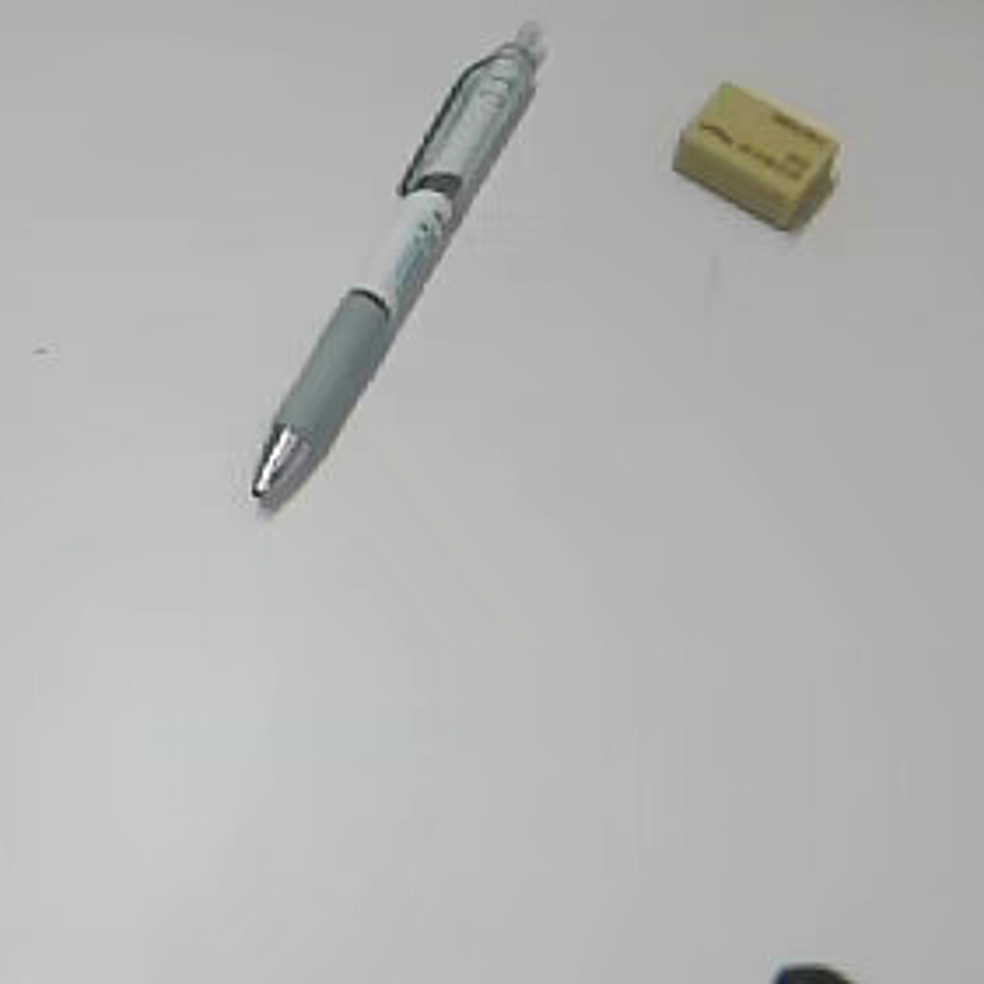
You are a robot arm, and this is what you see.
Let me know the length of the eraser.

3.6 centimeters.

Find the true width of the eraser.

2.4 centimeters.

From this vantage point, how far off is the blue-grip pen?

38.3 centimeters.

How far is the blue-grip pen at pixel x=393, y=288 away from the eraser at pixel x=754, y=155?

9.1 centimeters.

